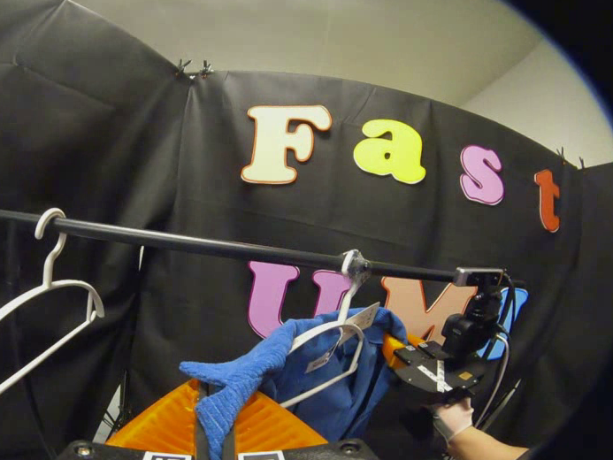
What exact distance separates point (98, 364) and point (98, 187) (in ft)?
1.959

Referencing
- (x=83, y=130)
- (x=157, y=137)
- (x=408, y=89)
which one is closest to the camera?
(x=83, y=130)

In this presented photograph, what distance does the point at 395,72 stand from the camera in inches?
36.92

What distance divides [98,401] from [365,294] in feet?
2.974

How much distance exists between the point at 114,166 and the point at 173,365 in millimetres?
755

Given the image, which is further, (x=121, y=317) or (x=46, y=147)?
(x=121, y=317)

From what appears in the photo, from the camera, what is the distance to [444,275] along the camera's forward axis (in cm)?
36.6

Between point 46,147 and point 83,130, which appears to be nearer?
point 46,147

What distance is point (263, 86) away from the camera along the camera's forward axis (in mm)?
892

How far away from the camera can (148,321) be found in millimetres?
782

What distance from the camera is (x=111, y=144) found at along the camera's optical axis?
0.581 m

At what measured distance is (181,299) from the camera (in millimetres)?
792

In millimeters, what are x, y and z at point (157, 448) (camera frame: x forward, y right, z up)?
(57, -41, -83)

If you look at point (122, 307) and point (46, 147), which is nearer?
point (46, 147)

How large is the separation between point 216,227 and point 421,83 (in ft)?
3.370

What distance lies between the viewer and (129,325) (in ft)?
2.425

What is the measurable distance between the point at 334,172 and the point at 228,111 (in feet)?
1.443

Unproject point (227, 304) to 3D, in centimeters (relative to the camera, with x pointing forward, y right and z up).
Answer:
(79.6, -22.8, -25.6)

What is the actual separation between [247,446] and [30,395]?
370 millimetres

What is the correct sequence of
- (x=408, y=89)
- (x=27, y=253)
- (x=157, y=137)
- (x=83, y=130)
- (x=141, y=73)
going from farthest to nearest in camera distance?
(x=408, y=89) > (x=157, y=137) > (x=141, y=73) > (x=83, y=130) > (x=27, y=253)

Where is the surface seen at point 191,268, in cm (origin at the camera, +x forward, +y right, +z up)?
(80.0, -34.6, -13.4)

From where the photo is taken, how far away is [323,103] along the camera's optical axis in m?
0.862

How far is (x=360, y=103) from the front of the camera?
85.2 cm
